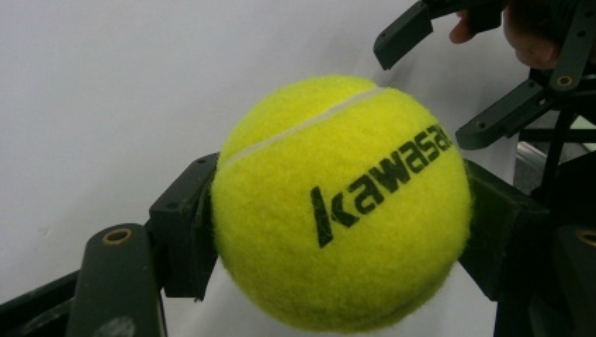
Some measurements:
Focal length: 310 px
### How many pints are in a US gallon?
There are 8 pints in a US gallon.

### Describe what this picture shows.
A bright yellow-green tennis ball with dark lettering is held between black gripper jaws in front of a pale surface, with part of a hand and more black gripper parts at the upper right.

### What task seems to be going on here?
A gripper is holding a tennis ball between its black jaws.

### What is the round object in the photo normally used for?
playing tennis

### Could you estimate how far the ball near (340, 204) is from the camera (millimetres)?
48

